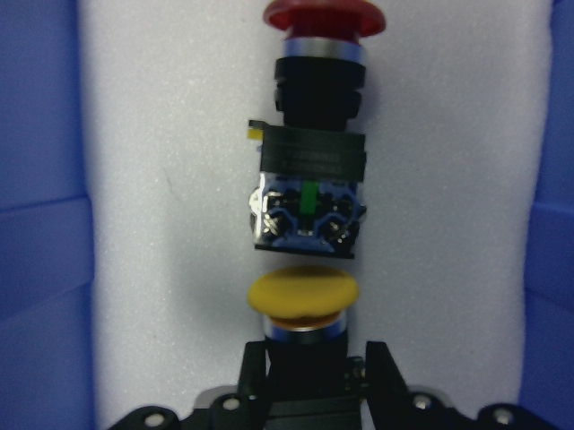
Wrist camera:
closer: the point at 141,30 or the point at 18,249: The point at 18,249
the point at 229,52 vs the point at 326,176 farther: The point at 229,52
the point at 37,351 z distance from camera: 13.2 cm
range to the point at 458,44: 15.1 cm
the point at 559,126 camera depth: 14.4 cm
